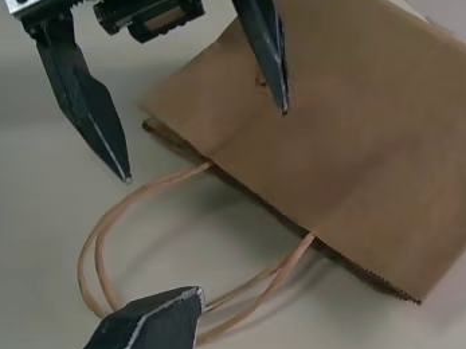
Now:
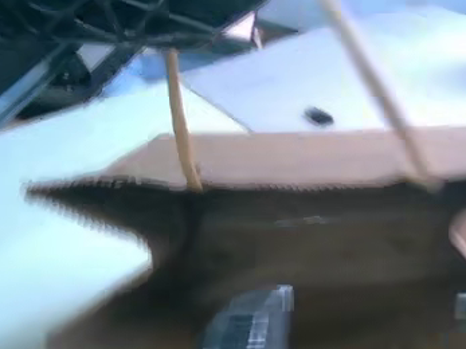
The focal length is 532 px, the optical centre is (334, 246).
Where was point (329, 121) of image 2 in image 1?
out of view
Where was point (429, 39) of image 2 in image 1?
out of view
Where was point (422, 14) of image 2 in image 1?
out of view
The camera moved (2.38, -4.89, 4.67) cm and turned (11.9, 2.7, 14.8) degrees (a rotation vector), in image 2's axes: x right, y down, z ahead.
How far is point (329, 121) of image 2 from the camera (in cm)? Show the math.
Match in image 1: out of view, so can't triangulate
Depth ≈ 47.1 cm
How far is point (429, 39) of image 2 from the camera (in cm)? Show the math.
Match in image 1: out of view, so can't triangulate
Depth ≈ 62.1 cm
